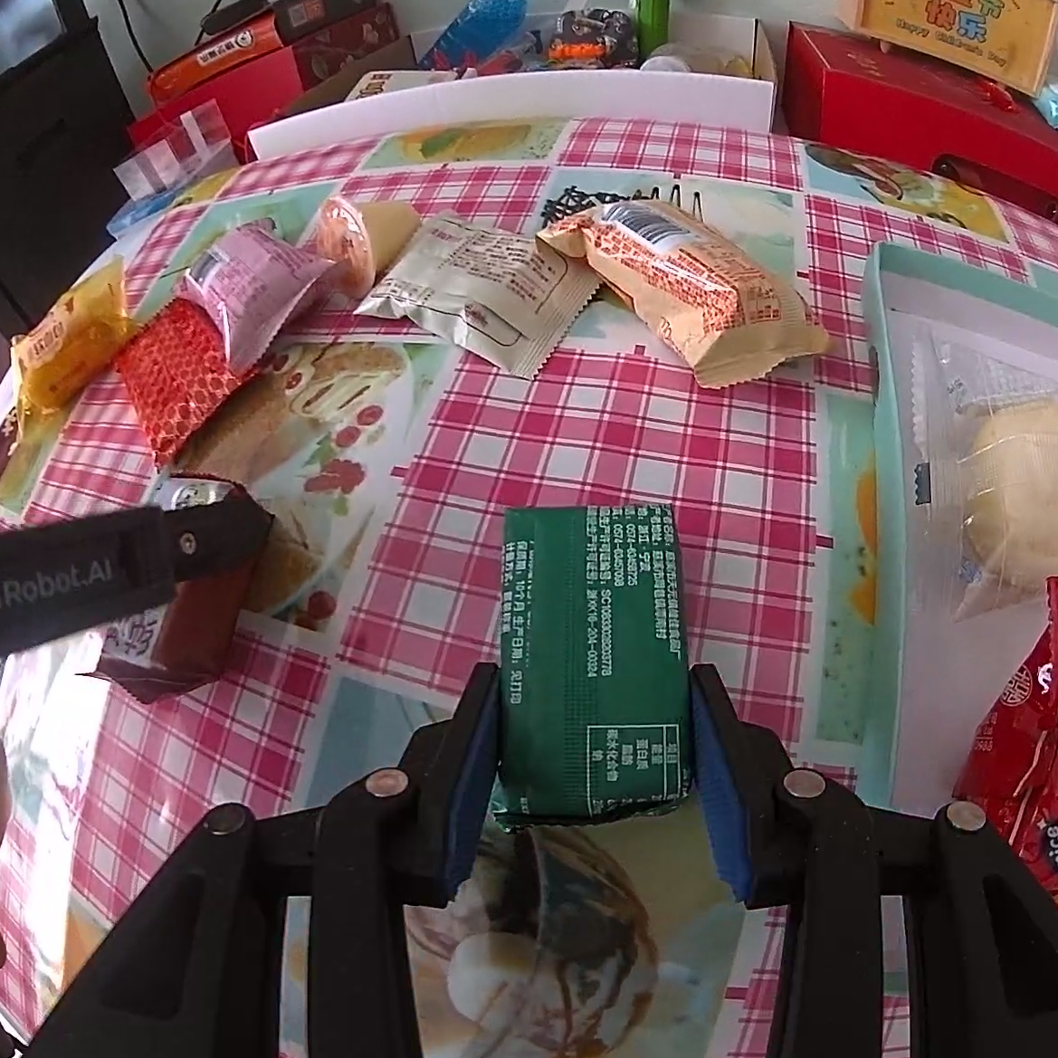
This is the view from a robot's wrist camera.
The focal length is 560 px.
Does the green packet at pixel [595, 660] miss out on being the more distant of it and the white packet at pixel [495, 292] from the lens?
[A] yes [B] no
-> A
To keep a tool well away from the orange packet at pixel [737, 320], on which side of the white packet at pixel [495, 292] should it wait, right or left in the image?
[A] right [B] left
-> B
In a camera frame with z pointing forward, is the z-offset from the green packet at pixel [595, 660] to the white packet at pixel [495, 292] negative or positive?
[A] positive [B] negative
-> A
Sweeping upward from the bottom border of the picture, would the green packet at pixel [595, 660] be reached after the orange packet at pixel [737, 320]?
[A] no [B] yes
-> A
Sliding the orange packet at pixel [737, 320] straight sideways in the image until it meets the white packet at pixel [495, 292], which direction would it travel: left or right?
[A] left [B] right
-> A
